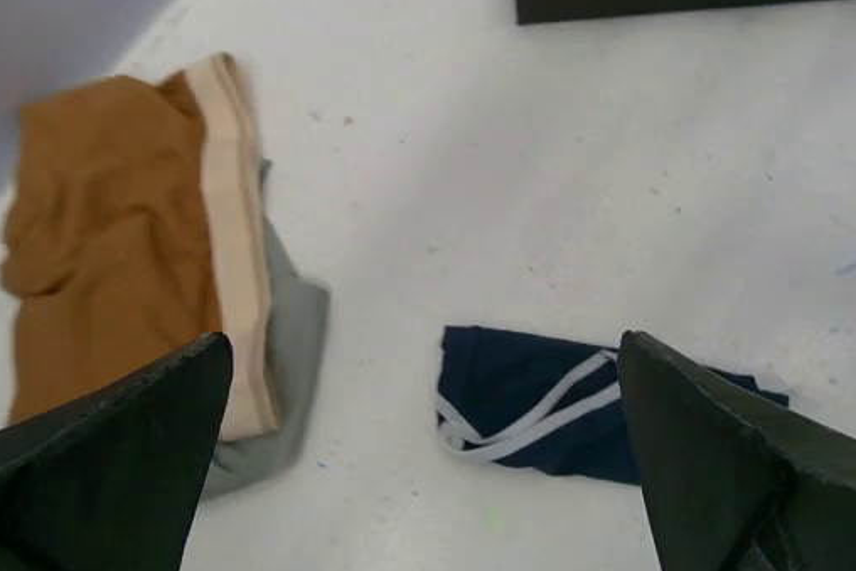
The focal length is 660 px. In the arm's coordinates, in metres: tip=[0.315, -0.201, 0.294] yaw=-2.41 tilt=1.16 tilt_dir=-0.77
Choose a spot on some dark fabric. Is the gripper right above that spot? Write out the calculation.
Dark fabric: at (497, 374)
Spot straight below the gripper: (513, 405)
Error right in the picture ≈ -0.010 m
Error up in the picture ≈ 0.019 m
Picture right, in the arm's axes = (cos(yaw), sin(yaw)) = (cos(-2.41), sin(-2.41)) = (-0.744, -0.668)
Picture up, in the arm's axes = (-sin(yaw), cos(yaw)) = (0.668, -0.744)
Move = error right * picture right + error up * picture up = -0.010 * (-0.744, -0.668) + 0.019 * (0.668, -0.744) = (0.020, -0.007) m
New position = tip + move = (0.315, -0.201) + (0.020, -0.007) = (0.335, -0.208) m
Length of the move = sqrt(0.020^2 + (-0.007)^2) = 0.021 m
Lined up (within 0.02 m)? 0.021 >= 0.02, so no
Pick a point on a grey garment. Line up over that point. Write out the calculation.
Grey garment: at (246, 460)
Spot straight below the gripper: (513, 405)
Error right in the picture ≈ -0.175 m
Error up in the picture ≈ -0.033 m
Picture right, in the arm's axes = (cos(yaw), sin(yaw)) = (cos(-2.41), sin(-2.41)) = (-0.744, -0.668)
Picture up, in the arm's axes = (-sin(yaw), cos(yaw)) = (0.668, -0.744)
Move = error right * picture right + error up * picture up = -0.175 * (-0.744, -0.668) + (-0.033) * (0.668, -0.744) = (0.108, 0.141) m
New position = tip + move = (0.315, -0.201) + (0.108, 0.141) = (0.423, -0.060) m
Length of the move = sqrt(0.108^2 + 0.141^2) = 0.178 m
Lined up to begin with (within 0.02 m)? 0.178 >= 0.02, so no
